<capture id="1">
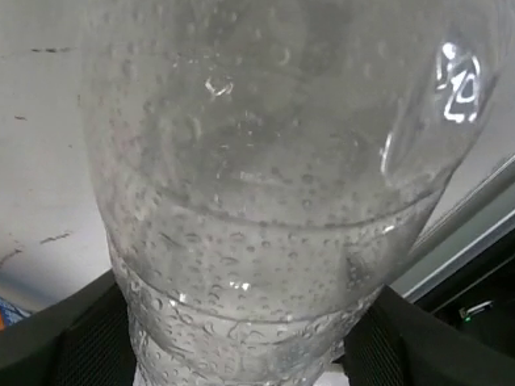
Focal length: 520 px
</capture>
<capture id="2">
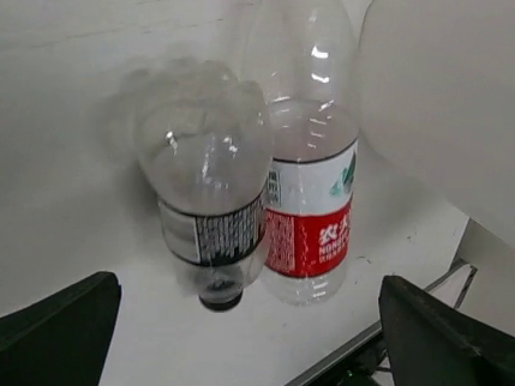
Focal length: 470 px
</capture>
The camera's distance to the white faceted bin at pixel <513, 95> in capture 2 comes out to 23.6 centimetres.
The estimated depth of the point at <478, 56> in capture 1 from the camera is 12.3 centimetres.
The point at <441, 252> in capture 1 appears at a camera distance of 21.4 centimetres.
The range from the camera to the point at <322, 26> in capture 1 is 8.8 centimetres.
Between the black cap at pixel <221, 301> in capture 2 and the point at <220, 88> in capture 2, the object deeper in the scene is the black cap at pixel <221, 301> in capture 2.
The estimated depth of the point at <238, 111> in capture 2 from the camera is 21.5 centimetres.
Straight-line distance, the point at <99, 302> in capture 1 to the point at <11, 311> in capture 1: 11.2 centimetres.
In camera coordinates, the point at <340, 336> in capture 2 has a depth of 53.2 centimetres.
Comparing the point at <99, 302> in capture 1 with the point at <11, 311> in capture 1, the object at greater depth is the point at <11, 311> in capture 1.
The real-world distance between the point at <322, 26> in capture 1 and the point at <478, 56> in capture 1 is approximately 5.5 centimetres.
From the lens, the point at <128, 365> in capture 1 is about 12.4 centimetres away.
